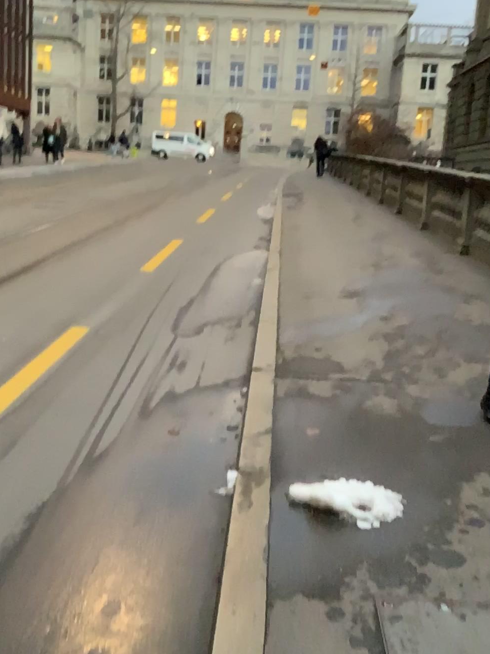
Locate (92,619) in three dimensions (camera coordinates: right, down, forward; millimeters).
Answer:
(-489, 935, 2572)

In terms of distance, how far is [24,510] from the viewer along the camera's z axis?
3265mm

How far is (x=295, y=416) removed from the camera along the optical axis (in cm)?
439

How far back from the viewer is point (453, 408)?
4.53 metres

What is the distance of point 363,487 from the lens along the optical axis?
3472 mm

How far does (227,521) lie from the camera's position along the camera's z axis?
127 inches

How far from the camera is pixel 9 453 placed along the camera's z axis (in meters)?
3.84

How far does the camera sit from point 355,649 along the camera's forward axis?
237 cm

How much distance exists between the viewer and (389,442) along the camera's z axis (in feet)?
13.2

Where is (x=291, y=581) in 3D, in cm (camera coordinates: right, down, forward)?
(16, 86, 273)

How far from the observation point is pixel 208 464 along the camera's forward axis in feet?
12.7

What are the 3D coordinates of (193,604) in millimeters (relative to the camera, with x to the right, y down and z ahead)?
(-171, 926, 2695)
